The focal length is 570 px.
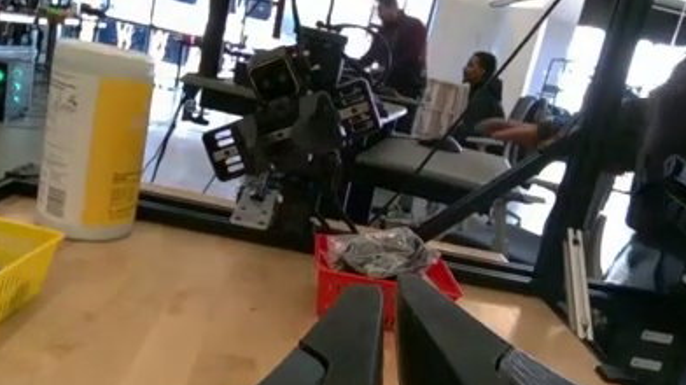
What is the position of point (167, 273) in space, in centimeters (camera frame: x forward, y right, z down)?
(60.1, -18.8, 8.7)

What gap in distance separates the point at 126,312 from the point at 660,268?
772mm

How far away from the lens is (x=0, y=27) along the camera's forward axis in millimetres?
4124

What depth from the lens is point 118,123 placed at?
61.3cm

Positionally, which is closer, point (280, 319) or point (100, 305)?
point (100, 305)

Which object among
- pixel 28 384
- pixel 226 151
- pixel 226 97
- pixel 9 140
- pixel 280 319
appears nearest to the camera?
pixel 28 384

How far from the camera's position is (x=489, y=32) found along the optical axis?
195.90 inches

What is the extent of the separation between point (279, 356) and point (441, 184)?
77.0 cm

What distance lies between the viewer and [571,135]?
29.74 inches

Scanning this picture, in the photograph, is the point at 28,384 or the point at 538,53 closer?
the point at 28,384

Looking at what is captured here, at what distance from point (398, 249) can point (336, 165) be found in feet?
0.603

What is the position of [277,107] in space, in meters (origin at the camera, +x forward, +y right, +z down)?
(0.588, -0.068, -0.088)

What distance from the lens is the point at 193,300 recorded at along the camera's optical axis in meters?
0.557

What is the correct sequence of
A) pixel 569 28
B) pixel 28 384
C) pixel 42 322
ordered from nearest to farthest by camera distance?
pixel 28 384 < pixel 42 322 < pixel 569 28

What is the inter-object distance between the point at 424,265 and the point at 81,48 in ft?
1.396

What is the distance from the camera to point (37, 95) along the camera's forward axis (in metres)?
4.541

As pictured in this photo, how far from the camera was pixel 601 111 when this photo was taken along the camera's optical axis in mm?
733

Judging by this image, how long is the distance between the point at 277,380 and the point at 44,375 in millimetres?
402

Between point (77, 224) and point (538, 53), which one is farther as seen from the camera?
point (538, 53)

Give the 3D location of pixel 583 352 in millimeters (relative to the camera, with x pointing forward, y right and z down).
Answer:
(642, 271, 181)

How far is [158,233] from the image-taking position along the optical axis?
70.2cm

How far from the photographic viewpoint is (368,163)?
1204 millimetres

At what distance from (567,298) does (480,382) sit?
28.65 inches
